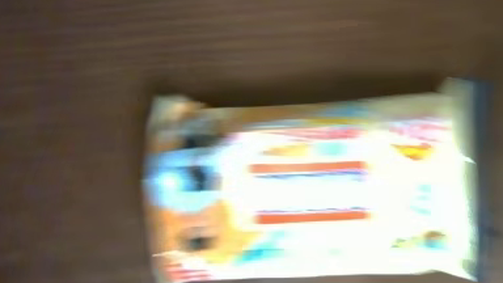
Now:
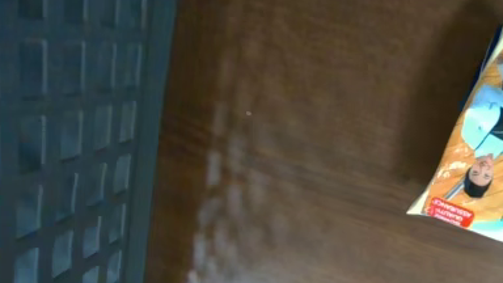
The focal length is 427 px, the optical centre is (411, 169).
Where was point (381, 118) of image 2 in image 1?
[124, 212]
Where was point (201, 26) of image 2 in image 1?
out of view
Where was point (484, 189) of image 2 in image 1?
[214, 239]
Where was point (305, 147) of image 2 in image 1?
[72, 265]
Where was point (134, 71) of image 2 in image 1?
out of view
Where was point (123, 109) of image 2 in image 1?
out of view
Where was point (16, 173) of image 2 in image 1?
out of view
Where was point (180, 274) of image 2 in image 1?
out of view
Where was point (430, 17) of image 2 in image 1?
[123, 111]
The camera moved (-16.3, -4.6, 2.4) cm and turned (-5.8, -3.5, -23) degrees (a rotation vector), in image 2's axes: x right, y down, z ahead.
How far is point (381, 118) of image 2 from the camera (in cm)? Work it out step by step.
Same point in image 1: (124, 212)
Lens distortion: small
With the camera's turn undone = (124, 212) rotated by (5.8, 3.5, 23) degrees = (172, 62)
Disparity in x = 172 - 381 = -209 px
Pixels from centre = 172 - 411 = -239 px
Depth = (focal length * move right - pixels from centre * move ahead) / disparity = (427 * (-16.3) - (-239) * 2.4) / (-209) = (-6960.1 - (-573.6)) / (-209) = -6386.5 / (-209) = 30.6 cm
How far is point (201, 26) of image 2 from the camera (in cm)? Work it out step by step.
Same point in image 1: out of view, so can't triangulate
Depth ≈ 30.3 cm
